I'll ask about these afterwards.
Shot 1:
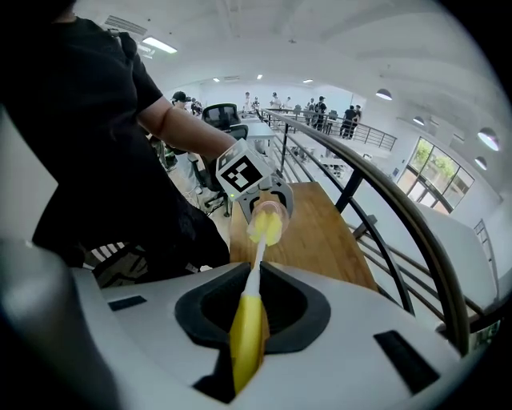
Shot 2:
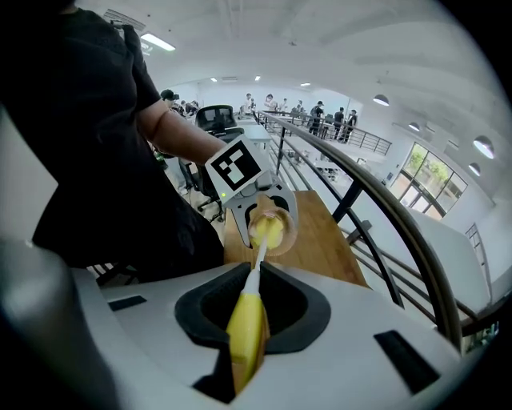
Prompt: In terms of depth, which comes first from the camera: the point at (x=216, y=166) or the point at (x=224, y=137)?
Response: the point at (x=216, y=166)

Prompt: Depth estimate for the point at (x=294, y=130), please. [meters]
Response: 1.21 m

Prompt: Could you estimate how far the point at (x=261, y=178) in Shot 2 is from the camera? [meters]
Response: 0.18 m

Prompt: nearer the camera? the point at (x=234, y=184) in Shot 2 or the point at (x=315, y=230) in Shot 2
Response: the point at (x=234, y=184) in Shot 2

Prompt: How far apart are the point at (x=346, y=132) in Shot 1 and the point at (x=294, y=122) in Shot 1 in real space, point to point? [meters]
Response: 5.49 m

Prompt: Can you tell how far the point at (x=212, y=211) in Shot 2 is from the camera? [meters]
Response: 1.76 m

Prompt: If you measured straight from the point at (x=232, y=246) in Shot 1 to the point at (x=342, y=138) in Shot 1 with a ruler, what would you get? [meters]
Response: 6.87 m

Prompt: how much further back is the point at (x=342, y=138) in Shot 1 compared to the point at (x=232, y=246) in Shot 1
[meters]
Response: 4.09 m

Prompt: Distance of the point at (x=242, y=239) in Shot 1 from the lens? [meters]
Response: 0.55 m

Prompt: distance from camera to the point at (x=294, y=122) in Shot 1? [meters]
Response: 1.30 m

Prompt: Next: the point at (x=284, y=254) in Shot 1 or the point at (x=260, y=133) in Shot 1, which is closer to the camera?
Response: the point at (x=284, y=254) in Shot 1

